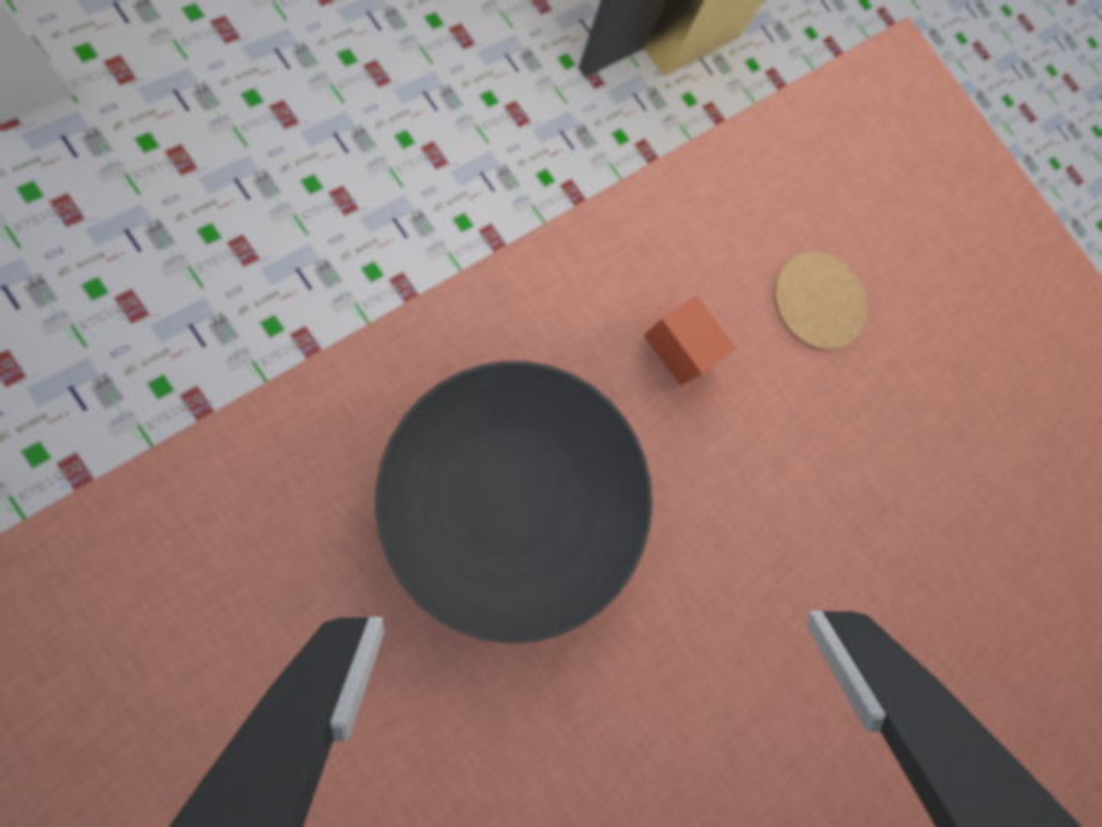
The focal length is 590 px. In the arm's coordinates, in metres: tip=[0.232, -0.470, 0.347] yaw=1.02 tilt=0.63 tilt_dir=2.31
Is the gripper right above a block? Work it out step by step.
Block: at (689, 340)
Spot straight below the gripper: (471, 552)
Gap right in the image ≈ 0.157 m
Gap up in the image ≈ 0.152 m
Image right, in the arm's axes = (cos(yaw), sin(yaw)) = (cos(1.02), sin(1.02)) = (0.523, 0.852)
Image up, in the arm's axes = (-sin(yaw), cos(yaw)) = (-0.852, 0.523)
Move = gap right × image right + gap up × image up = 0.157 × (0.523, 0.852) + 0.152 × (-0.852, 0.523) = (-0.047, 0.213) m
New position = tip + move = (0.232, -0.470) + (-0.047, 0.213) = (0.185, -0.257) m
Distance to move = √((-0.047)² + 0.213²) = 0.218 m
Lined up (within 0.02 m)? 0.218 ≥ 0.02, so no
